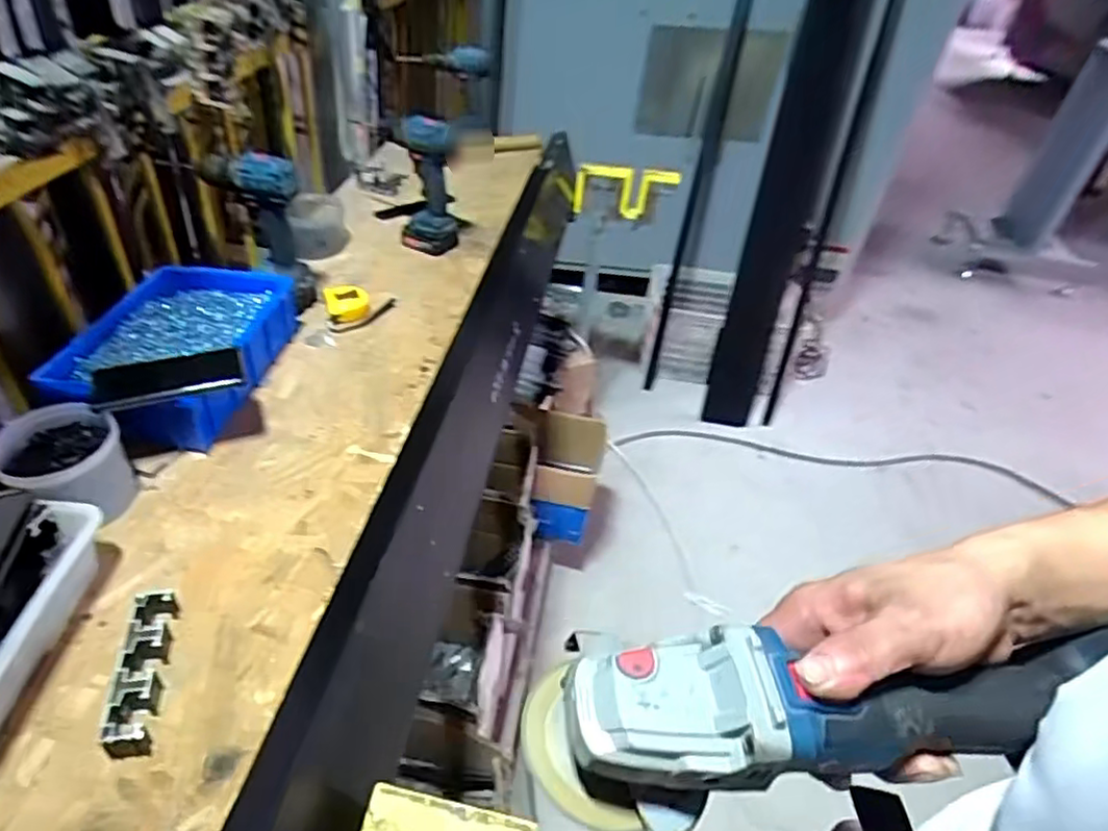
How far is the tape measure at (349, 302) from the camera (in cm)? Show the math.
Edge pixels: (324, 303), (370, 303)
Real size ≈ 7.0 cm
Size in pixels = 370 − 324 = 46 px
Focal length ≈ 680 px
Distance = focal length × real size ÷ size in pixels = 680 × 7.0 ÷ 46 = 103.5 cm
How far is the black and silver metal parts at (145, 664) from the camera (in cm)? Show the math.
Edge pixels: (157, 590), (121, 758)
Real size ≈ 14.4 cm
Size in pixels = √((157 − 121)² + (758 − 590)²) = 172 px
Distance = focal length × real size ÷ size in pixels = 680 × 14.4 ÷ 172 = 56.9 cm
